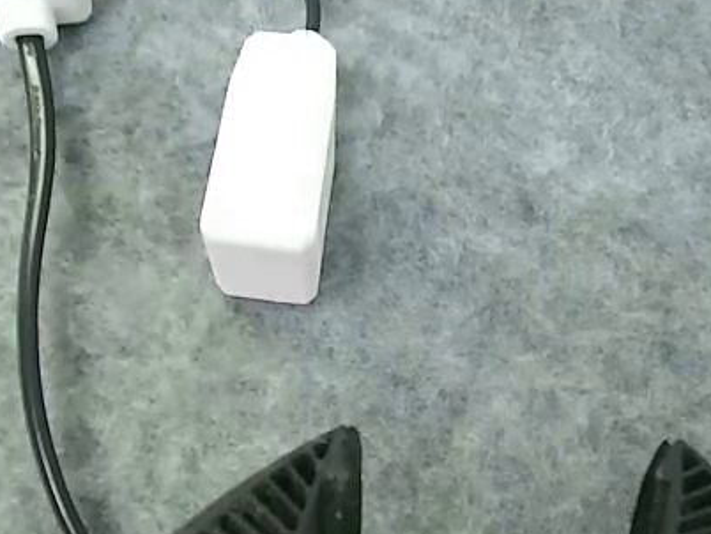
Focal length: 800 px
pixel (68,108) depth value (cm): 19
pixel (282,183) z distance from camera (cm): 15
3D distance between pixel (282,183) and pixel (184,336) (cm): 4
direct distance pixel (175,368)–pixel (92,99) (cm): 7
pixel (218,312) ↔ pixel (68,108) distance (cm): 6
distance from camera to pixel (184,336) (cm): 17
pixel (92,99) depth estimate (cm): 19
